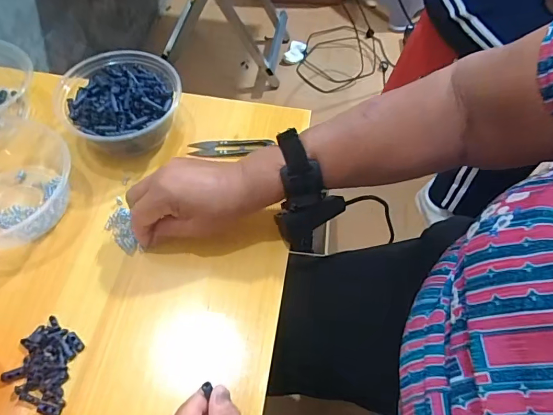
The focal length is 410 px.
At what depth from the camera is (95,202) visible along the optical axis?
0.45m

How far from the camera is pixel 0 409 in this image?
335 millimetres

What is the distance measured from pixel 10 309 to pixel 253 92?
38.28 inches

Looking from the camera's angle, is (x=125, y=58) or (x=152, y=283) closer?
(x=152, y=283)

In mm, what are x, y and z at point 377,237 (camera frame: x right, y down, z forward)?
(247, 73, 999)

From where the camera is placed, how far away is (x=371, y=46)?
1292 millimetres

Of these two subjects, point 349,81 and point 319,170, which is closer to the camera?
point 319,170

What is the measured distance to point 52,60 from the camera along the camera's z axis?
2.860 ft

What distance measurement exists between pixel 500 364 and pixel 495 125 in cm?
17.0

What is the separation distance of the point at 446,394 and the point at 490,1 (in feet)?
2.25

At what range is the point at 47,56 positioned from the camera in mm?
859

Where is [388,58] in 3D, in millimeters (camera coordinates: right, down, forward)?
(346, -459, 1265)

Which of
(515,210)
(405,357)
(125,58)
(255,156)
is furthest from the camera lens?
(125,58)

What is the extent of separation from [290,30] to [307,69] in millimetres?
142

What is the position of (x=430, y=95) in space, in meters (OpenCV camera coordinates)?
(0.130, -0.094, 0.345)

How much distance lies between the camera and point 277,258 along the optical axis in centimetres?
41.5

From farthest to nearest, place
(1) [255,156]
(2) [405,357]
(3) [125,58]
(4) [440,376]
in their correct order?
(3) [125,58] > (1) [255,156] > (2) [405,357] > (4) [440,376]

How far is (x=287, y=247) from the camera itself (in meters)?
0.41

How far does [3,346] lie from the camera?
363mm

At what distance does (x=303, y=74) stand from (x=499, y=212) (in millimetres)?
1069

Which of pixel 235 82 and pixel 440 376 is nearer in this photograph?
pixel 440 376

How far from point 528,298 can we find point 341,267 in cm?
25.1

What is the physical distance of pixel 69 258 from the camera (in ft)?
1.33
